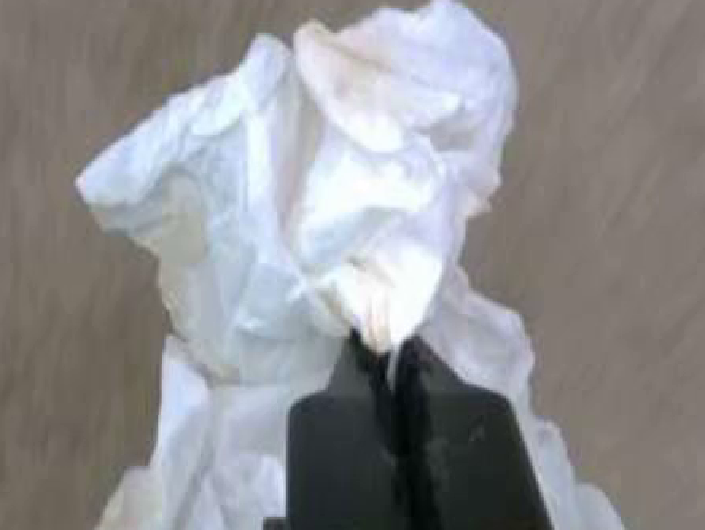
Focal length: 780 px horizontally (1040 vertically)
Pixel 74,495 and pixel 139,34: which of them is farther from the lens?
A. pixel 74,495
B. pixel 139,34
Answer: B.
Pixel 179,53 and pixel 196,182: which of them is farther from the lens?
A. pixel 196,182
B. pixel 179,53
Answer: B.
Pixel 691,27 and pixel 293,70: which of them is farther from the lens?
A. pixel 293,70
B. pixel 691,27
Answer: B.
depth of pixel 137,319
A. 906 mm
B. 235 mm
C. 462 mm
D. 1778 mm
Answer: B.
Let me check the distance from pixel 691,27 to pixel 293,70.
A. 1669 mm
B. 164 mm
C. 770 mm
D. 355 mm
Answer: B.
